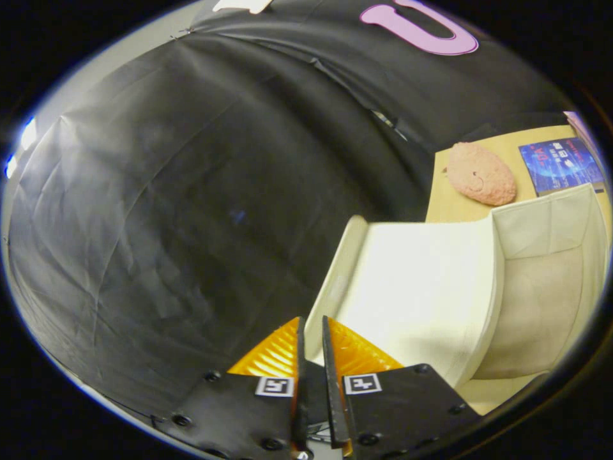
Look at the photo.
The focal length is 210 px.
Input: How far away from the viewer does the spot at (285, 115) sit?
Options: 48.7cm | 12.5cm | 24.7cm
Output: 48.7cm
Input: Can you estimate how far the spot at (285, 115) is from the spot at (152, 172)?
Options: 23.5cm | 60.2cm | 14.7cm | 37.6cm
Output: 37.6cm
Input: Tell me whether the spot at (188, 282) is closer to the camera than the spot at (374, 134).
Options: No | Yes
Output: Yes
